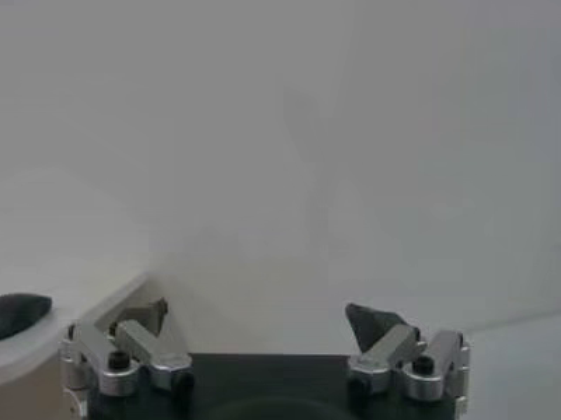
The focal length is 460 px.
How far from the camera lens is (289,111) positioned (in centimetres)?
63.8

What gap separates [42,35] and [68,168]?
188 millimetres

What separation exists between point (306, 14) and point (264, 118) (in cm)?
14.8

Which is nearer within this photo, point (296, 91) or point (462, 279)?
point (296, 91)

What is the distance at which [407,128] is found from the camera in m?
0.645

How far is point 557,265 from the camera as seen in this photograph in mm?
680

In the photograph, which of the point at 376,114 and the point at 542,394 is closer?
the point at 542,394

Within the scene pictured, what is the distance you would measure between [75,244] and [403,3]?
1.885 ft

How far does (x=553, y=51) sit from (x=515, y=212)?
8.60 inches

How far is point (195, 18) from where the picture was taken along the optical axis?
610 mm

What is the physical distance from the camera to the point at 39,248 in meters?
0.671

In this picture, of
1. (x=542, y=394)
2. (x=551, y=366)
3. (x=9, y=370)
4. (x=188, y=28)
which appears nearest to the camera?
(x=9, y=370)

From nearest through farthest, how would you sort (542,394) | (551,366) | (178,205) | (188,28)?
1. (542,394)
2. (551,366)
3. (188,28)
4. (178,205)

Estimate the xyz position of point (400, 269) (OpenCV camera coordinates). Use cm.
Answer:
(17.0, 8.5, 68.2)

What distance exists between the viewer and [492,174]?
0.659m

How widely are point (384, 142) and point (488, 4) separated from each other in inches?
8.66

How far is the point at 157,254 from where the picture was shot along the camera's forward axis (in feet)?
2.221

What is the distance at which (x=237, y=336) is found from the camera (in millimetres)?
706

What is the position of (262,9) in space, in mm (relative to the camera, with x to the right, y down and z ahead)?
(-25, -270, 611)

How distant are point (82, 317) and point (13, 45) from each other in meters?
0.399

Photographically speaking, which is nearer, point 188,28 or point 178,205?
point 188,28

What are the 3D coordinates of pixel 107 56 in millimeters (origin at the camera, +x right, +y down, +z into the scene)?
(-242, -214, 617)

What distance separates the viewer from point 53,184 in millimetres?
651
